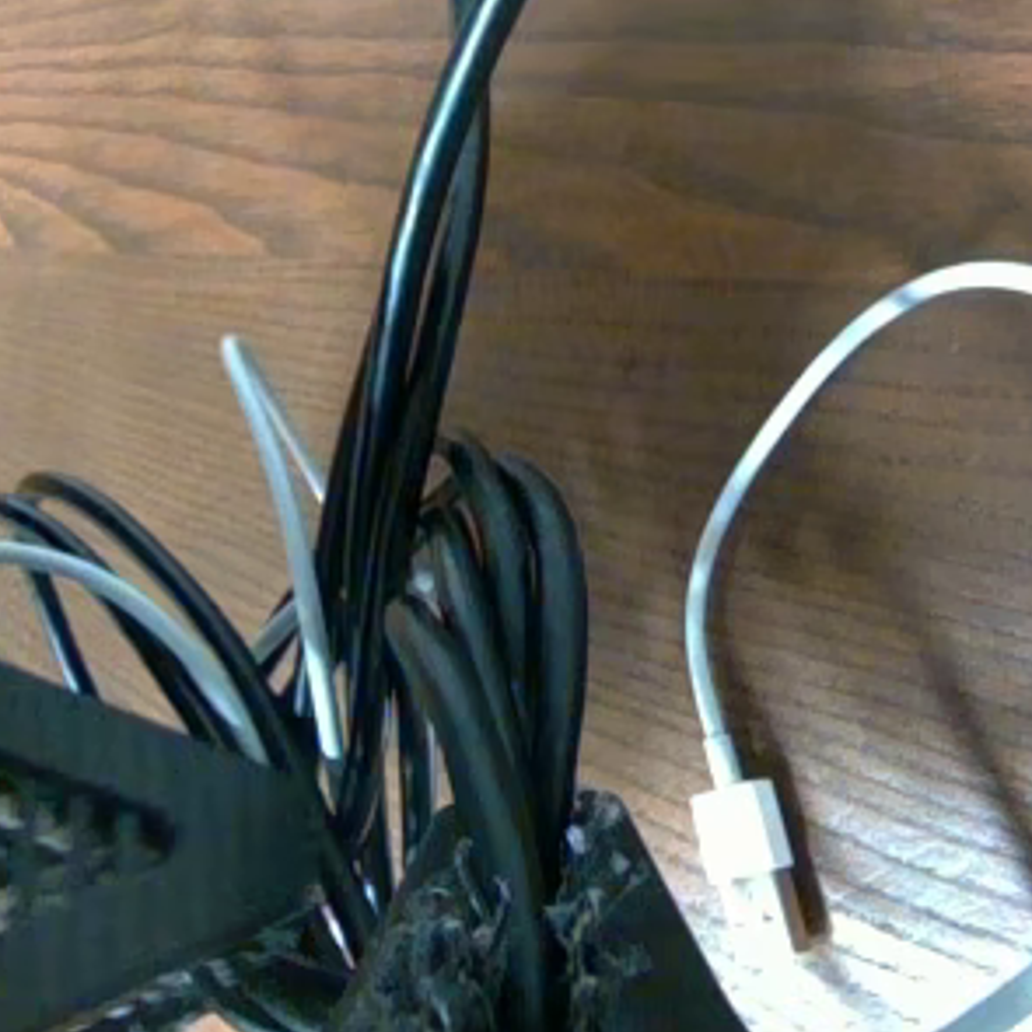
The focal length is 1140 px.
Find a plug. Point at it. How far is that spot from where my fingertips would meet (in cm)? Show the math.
Where the fingertips would meet: pixel (498, 919), depth ≈ 9.5 cm
Plug: pixel (739, 809), depth ≈ 17.8 cm
Forward = object depth - fingertip depth = 17.8 - 9.5 = 8.3 cm
Right of the fingertips ≈ 3.8 cm
Down from the fingertips ≈ 1.3 cm
Straight-line distance = √(forward² + right² + down²) = √(8.3² + 3.8² + 1.3²) = 9.2 cm
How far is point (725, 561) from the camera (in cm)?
18.8
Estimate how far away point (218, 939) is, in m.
0.115
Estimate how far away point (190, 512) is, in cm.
30.3
